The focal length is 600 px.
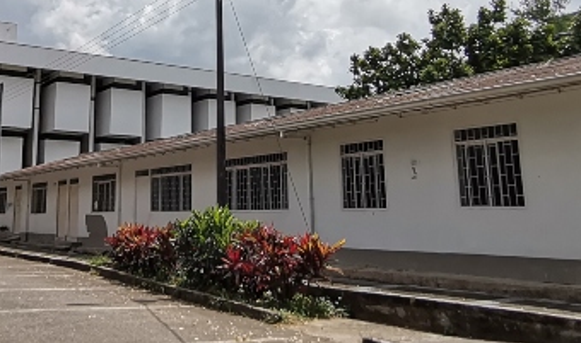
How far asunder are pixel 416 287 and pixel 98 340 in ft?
20.1

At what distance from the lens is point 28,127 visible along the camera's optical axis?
3422cm

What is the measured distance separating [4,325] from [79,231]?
51.3 feet

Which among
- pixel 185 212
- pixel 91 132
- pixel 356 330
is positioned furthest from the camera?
pixel 91 132

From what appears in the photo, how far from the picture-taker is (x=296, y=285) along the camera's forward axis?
9586 mm

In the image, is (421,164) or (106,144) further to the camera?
(106,144)

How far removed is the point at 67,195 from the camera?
23374 millimetres

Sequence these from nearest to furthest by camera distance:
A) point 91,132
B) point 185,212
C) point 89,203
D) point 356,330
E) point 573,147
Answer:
point 356,330 → point 573,147 → point 185,212 → point 89,203 → point 91,132

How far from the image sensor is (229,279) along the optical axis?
9976mm

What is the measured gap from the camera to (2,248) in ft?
70.3

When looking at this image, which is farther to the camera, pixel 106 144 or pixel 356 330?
pixel 106 144

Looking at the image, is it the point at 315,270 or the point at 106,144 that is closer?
the point at 315,270

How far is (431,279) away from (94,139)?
3025 cm

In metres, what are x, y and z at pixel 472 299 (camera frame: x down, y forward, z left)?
(1.88, 9.34, -2.56)

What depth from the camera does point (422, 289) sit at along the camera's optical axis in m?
10.8

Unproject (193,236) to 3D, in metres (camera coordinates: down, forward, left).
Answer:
(1.22, 11.00, 1.85)

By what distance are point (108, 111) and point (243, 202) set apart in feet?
79.3

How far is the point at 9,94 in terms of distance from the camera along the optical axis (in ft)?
111

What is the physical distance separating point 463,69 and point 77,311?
2077cm

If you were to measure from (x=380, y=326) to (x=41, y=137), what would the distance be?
3152 centimetres

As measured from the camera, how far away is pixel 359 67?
2939cm

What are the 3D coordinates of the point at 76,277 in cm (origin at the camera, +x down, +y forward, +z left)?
(254, 1353, 514)

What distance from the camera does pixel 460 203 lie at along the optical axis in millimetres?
11215
